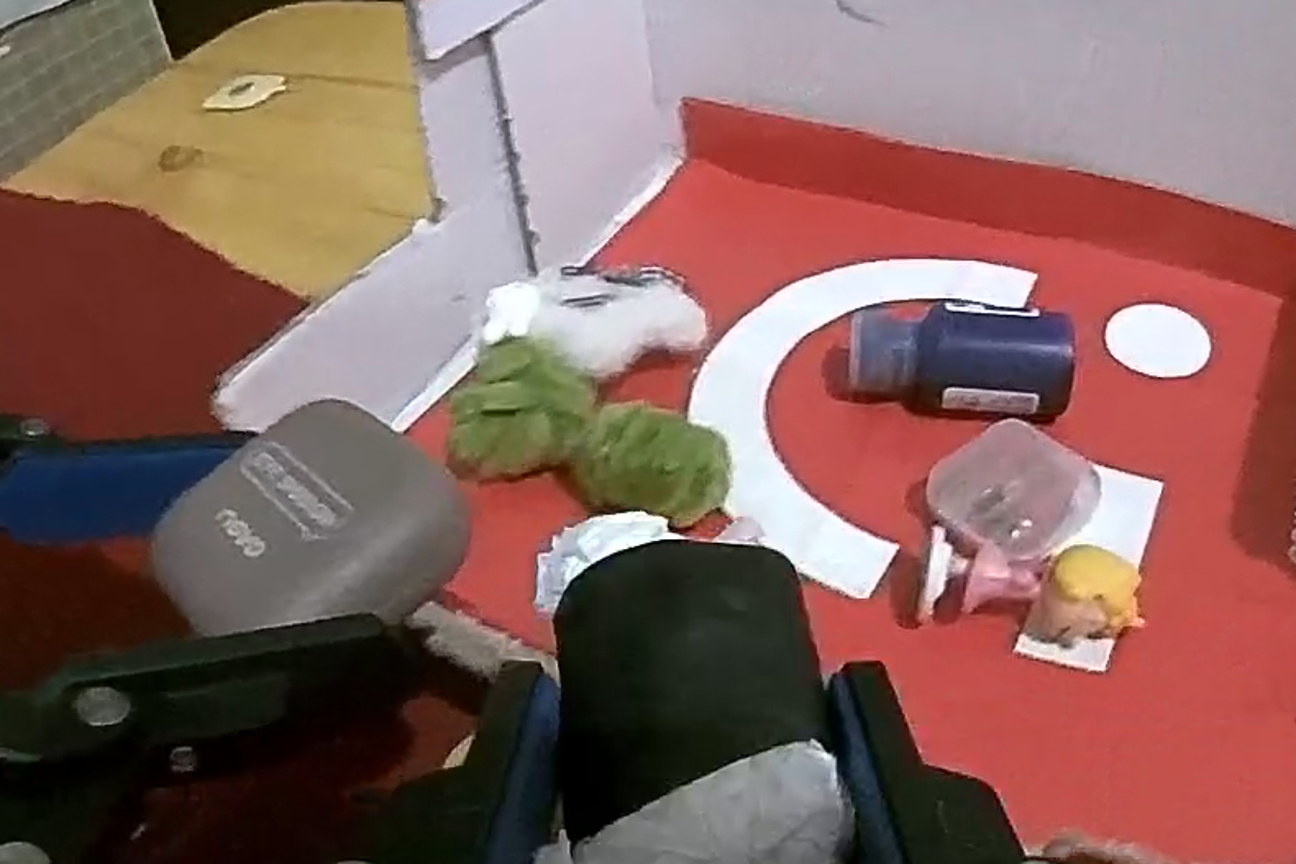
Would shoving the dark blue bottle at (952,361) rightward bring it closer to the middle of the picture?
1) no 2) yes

1)

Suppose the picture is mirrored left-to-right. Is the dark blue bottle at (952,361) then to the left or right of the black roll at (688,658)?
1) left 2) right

1)

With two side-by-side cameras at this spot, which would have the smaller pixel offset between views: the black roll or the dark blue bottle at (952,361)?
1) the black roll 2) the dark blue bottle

2)

